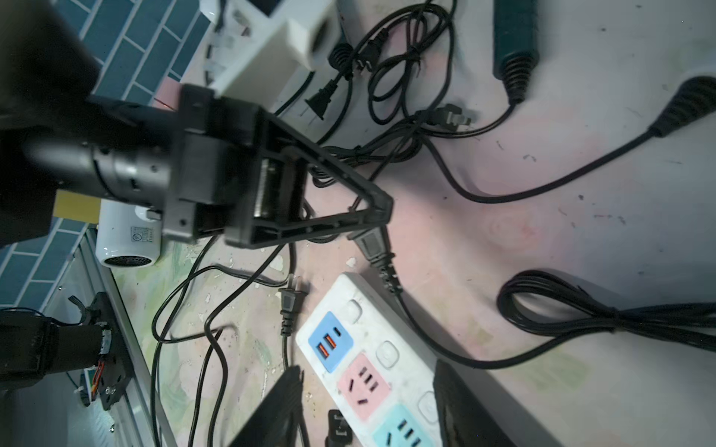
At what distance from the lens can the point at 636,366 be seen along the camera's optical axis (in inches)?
5.90

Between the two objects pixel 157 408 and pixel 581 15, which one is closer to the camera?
pixel 581 15

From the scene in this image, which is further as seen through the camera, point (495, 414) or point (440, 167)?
point (440, 167)

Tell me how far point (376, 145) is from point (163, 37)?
59.2 centimetres

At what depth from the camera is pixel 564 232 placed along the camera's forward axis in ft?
0.59

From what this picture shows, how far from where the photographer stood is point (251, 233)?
121 millimetres

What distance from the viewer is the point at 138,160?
0.13 m

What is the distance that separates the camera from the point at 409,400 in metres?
0.17

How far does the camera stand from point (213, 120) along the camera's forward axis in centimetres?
11.1

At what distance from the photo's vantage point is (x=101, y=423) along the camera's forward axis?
1.317 ft

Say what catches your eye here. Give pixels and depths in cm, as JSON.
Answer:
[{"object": "black plug", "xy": [370, 241], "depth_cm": 15.3}]

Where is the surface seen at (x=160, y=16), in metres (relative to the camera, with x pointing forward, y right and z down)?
(0.509, -0.406, -0.406)

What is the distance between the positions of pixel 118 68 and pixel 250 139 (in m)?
0.64

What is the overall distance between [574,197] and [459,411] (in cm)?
18.1

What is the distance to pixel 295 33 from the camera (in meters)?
0.12

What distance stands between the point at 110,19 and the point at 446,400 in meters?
0.75

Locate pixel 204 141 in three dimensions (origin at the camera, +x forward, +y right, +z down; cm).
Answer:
(10.7, -6.7, -3.6)

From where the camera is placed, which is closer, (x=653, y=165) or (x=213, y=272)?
(x=653, y=165)
